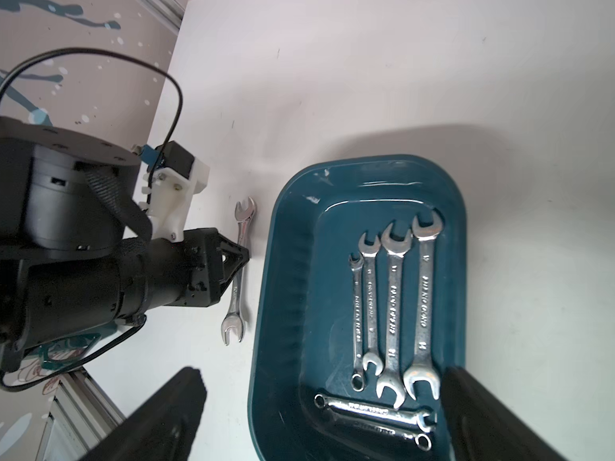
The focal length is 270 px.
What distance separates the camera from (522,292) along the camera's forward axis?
0.197 meters

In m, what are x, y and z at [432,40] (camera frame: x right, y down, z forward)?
(0.130, -0.184, 0.272)

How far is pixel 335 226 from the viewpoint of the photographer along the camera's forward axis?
0.288 meters

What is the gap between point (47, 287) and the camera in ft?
0.516

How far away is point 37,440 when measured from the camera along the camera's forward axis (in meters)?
0.534

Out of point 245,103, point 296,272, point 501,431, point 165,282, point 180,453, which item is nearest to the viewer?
point 501,431

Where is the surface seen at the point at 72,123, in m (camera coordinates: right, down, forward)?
(-0.422, -0.180, 0.495)

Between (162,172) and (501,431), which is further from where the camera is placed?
(162,172)

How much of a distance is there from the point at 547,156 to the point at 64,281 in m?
0.347

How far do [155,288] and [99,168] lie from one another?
100mm

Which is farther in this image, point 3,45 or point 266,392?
point 3,45

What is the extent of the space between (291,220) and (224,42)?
0.372 meters

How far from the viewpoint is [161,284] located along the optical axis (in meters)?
0.218

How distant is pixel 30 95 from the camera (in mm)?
449

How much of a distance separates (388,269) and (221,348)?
23.0 cm

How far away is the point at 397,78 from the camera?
284 millimetres

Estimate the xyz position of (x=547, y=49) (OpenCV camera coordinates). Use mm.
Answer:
(204, -143, 218)

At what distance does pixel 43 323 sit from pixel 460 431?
0.211 metres

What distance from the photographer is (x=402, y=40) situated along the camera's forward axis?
0.948ft

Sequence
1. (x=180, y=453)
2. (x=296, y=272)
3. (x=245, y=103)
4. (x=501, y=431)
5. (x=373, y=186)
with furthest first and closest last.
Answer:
(x=245, y=103) > (x=296, y=272) > (x=373, y=186) > (x=180, y=453) > (x=501, y=431)

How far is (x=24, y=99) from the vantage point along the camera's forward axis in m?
0.446

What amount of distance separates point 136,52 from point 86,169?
536 mm

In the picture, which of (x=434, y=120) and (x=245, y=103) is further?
(x=245, y=103)
